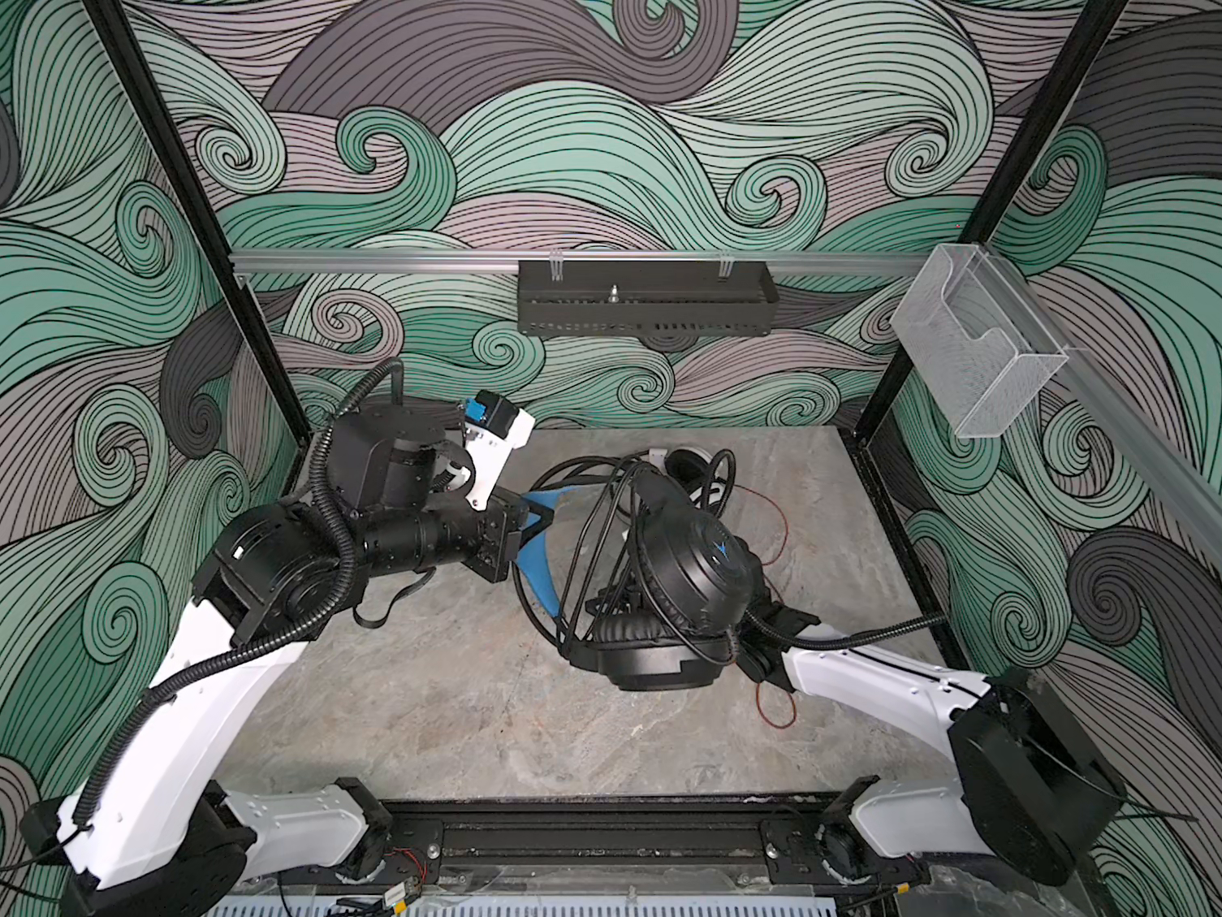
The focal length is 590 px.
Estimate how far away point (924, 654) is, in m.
0.93
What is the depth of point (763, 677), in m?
0.64
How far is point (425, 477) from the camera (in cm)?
40.6
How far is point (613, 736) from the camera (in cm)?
85.0
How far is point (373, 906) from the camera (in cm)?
72.3
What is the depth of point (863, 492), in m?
1.16
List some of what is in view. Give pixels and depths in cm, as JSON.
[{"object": "black base rail", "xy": [800, 831], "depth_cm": 76.3}]
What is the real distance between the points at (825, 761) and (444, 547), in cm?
68.2
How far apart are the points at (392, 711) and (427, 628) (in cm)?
13.9
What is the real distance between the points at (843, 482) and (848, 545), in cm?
16.3
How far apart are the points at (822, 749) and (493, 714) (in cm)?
47.4
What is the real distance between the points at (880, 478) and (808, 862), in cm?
79.0
